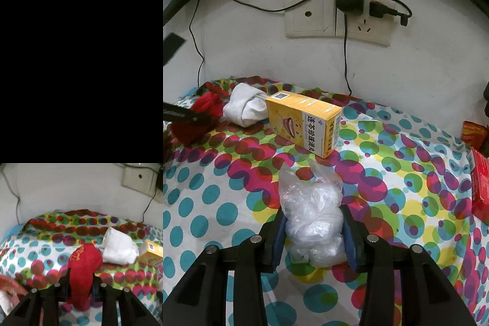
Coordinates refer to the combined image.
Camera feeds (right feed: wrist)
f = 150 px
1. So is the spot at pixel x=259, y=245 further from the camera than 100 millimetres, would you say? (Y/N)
N
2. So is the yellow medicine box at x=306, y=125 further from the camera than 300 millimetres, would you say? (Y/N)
N
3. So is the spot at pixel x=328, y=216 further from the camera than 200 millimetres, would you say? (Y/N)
N
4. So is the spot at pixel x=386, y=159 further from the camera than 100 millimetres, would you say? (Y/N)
Y
